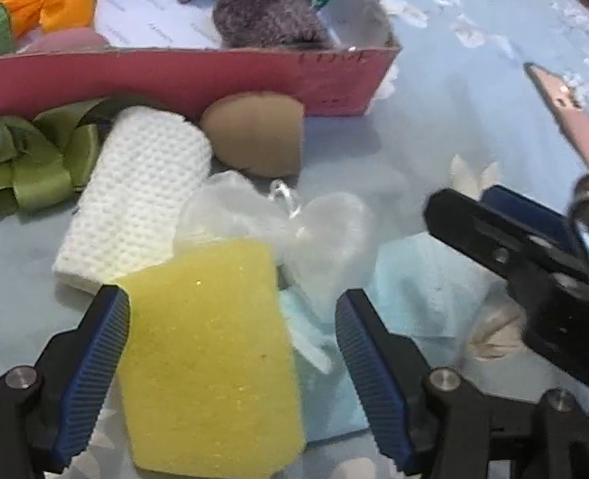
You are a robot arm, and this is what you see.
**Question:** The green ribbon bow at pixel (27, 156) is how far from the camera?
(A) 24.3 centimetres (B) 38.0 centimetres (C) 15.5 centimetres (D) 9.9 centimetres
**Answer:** C

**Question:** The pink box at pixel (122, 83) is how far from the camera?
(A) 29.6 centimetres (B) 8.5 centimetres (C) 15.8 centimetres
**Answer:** C

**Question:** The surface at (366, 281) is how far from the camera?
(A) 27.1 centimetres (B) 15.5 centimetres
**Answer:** B

